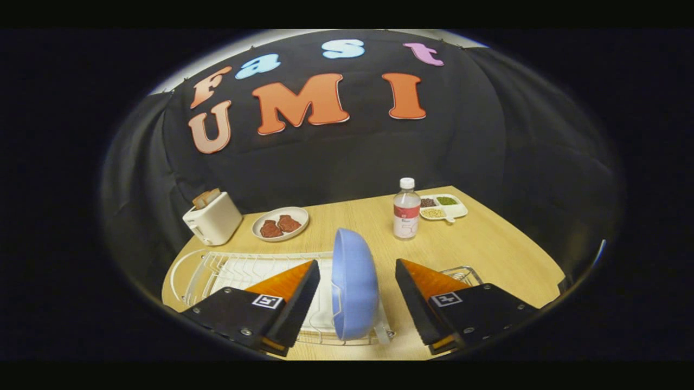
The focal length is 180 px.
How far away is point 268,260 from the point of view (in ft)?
1.285

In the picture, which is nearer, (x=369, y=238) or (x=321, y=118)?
(x=369, y=238)

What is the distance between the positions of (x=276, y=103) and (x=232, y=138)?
0.790ft

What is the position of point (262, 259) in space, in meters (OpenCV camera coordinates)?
(-0.229, 0.170, 0.395)

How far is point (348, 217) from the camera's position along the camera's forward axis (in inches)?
21.35

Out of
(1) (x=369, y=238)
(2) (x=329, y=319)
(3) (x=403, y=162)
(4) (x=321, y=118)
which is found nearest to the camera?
(2) (x=329, y=319)

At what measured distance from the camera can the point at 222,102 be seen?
452mm

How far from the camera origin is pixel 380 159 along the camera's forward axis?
61.2cm

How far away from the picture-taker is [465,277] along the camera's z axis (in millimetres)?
256

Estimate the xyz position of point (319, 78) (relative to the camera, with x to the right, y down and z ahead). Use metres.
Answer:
(-0.106, -0.479, 0.449)

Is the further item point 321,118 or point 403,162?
point 403,162

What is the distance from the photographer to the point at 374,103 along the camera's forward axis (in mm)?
507

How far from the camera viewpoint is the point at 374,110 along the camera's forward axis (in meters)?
0.521

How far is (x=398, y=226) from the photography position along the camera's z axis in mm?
388

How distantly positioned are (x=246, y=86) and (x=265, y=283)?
73.5 cm

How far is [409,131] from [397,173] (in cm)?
18.5

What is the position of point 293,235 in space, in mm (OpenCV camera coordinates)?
(-161, 107, 466)

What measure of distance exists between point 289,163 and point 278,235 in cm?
30.7

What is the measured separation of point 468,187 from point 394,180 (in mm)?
360

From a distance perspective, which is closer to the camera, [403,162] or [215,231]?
[215,231]

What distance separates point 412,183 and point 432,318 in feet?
1.024

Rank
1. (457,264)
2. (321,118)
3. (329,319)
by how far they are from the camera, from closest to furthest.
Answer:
(329,319)
(457,264)
(321,118)

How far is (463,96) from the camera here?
47.1 centimetres
